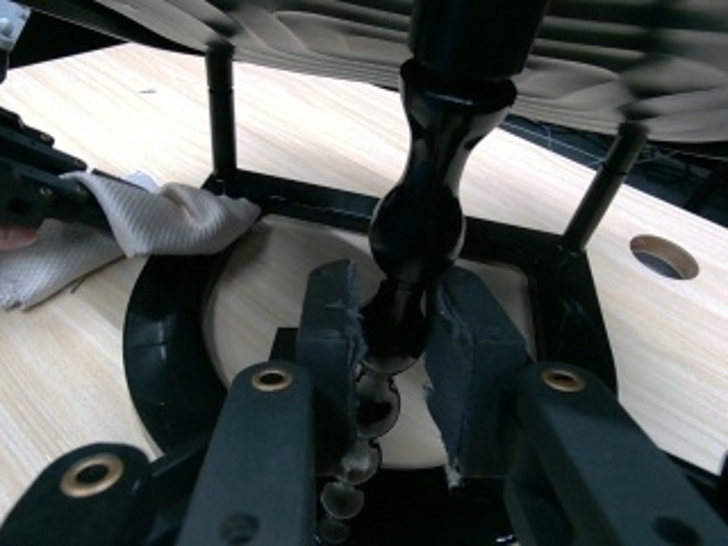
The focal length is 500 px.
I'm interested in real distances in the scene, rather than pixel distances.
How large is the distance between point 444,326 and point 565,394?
0.085 feet

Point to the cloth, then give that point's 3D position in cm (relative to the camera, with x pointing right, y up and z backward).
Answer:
(164,217), at (-10.9, 3.1, -26.7)

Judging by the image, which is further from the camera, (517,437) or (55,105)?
(55,105)

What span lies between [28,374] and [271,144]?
254 mm

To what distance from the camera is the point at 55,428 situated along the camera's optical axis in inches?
8.47

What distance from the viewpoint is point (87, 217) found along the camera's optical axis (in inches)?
9.92

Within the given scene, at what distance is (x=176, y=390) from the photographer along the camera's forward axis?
8.95 inches

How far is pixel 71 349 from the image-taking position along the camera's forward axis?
245 mm

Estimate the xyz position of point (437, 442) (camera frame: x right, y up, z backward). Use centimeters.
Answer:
(3.5, -8.1, -23.8)

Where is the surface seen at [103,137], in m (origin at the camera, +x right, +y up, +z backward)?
(-0.208, 0.108, -0.385)

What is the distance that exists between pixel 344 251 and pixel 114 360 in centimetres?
15.2

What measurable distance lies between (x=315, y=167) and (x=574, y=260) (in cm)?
20.5

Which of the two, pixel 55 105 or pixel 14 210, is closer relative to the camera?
pixel 14 210

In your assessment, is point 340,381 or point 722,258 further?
point 722,258

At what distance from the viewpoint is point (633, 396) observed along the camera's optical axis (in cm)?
27.7

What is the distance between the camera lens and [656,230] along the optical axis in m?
0.401

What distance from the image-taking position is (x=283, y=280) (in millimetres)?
301

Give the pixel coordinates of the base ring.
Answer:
[160, 342]

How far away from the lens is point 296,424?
6.2 cm
